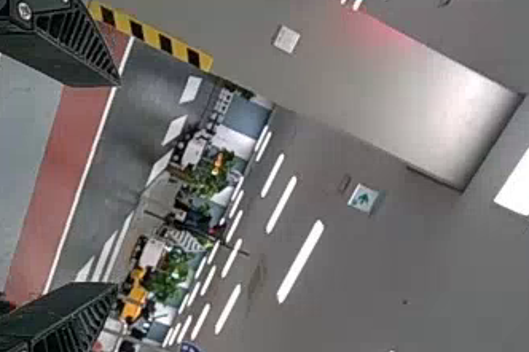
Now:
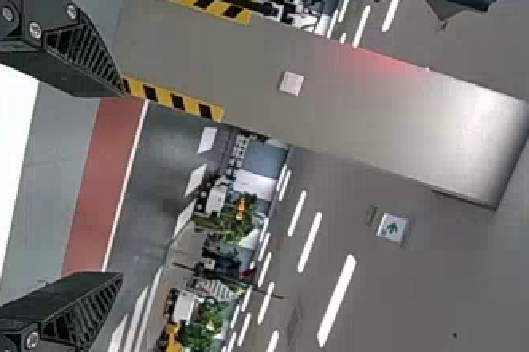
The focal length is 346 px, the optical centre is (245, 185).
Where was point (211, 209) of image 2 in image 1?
[187, 161]
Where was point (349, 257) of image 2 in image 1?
[318, 222]
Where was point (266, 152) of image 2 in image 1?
[249, 110]
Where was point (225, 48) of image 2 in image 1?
out of view
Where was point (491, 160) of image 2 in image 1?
[468, 144]
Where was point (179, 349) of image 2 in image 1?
[142, 293]
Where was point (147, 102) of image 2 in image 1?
[132, 39]
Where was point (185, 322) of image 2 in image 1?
[151, 268]
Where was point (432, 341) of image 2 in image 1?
[384, 307]
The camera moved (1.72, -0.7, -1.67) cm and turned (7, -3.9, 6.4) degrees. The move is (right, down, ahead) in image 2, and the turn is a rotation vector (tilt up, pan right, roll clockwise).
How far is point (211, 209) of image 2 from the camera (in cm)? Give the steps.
In image 1: (187, 161)
Lens distortion: small
With the camera's turn undone = (187, 161) rotated by (-7, 3.9, -6.4) degrees = (211, 209)
Shift in x = 211 - 211 = 0 px, too small to triangulate
Depth: about 944.6 cm
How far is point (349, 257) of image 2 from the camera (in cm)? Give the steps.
In image 1: (318, 222)
Lens distortion: small
With the camera's turn undone = (318, 222) rotated by (-7, 3.9, -6.4) degrees = (351, 256)
Shift in x = 351 - 349 = 2 px, too small to triangulate
Depth: about 447.8 cm
